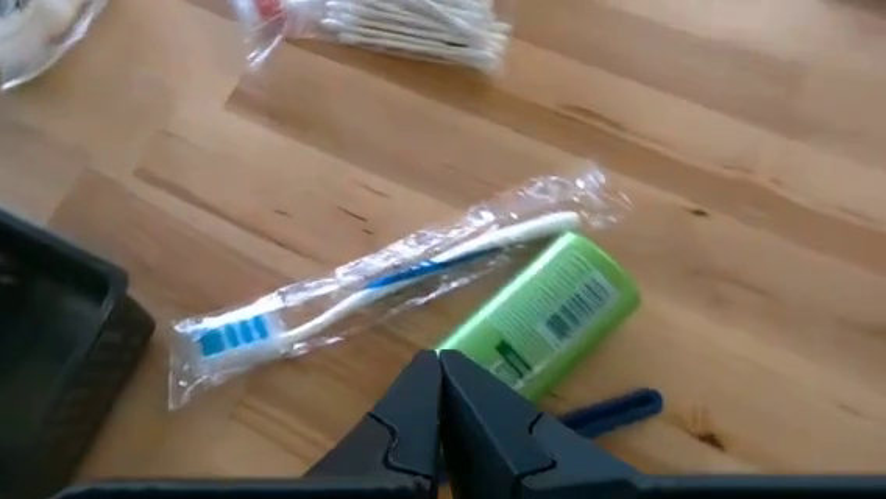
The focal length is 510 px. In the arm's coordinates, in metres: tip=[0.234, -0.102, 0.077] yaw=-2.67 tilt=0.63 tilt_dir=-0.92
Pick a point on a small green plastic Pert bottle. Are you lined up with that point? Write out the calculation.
Small green plastic Pert bottle: at (540, 325)
Spot straight below the gripper: (454, 388)
Gap right in the picture ≈ 0.031 m
Gap up in the picture ≈ 0.020 m
Picture right, in the arm's axes = (cos(yaw), sin(yaw)) = (cos(-2.67), sin(-2.67)) = (-0.891, -0.454)
Picture up, in the arm's axes = (-sin(yaw), cos(yaw)) = (0.454, -0.891)
Move = gap right * picture right + gap up * picture up = 0.031 * (-0.891, -0.454) + 0.020 * (0.454, -0.891) = (-0.019, -0.032) m
New position = tip + move = (0.234, -0.102) + (-0.019, -0.032) = (0.215, -0.134) m
Length of the move = sqrt((-0.019)^2 + (-0.032)^2) = 0.037 m
Lined up (within 0.02 m)? 0.037 >= 0.02, so no
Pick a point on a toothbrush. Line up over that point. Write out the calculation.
Toothbrush: at (247, 340)
Spot straight below the gripper: (454, 388)
Gap right in the picture ≈ -0.080 m
Gap up in the picture ≈ 0.017 m
Picture right, in the arm's axes = (cos(yaw), sin(yaw)) = (cos(-2.67), sin(-2.67)) = (-0.891, -0.454)
Picture up, in the arm's axes = (-sin(yaw), cos(yaw)) = (0.454, -0.891)
Move = gap right * picture right + gap up * picture up = -0.080 * (-0.891, -0.454) + 0.017 * (0.454, -0.891) = (0.079, 0.021) m
New position = tip + move = (0.234, -0.102) + (0.079, 0.021) = (0.313, -0.081) m
Length of the move = sqrt(0.079^2 + 0.021^2) = 0.082 m
Lined up before the move (within 0.02 m)? 0.082 >= 0.02, so no
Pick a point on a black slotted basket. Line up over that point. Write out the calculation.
Black slotted basket: at (21, 329)
Spot straight below the gripper: (454, 388)
Gap right in the picture ≈ -0.180 m
Gap up in the picture ≈ 0.023 m
Picture right, in the arm's axes = (cos(yaw), sin(yaw)) = (cos(-2.67), sin(-2.67)) = (-0.891, -0.454)
Picture up, in the arm's axes = (-sin(yaw), cos(yaw)) = (0.454, -0.891)
Move = gap right * picture right + gap up * picture up = -0.180 * (-0.891, -0.454) + 0.023 * (0.454, -0.891) = (0.171, 0.061) m
New position = tip + move = (0.234, -0.102) + (0.171, 0.061) = (0.405, -0.041) m
Length of the move = sqrt(0.171^2 + 0.061^2) = 0.182 m
Lined up before the move (within 0.02 m)? 0.182 >= 0.02, so no
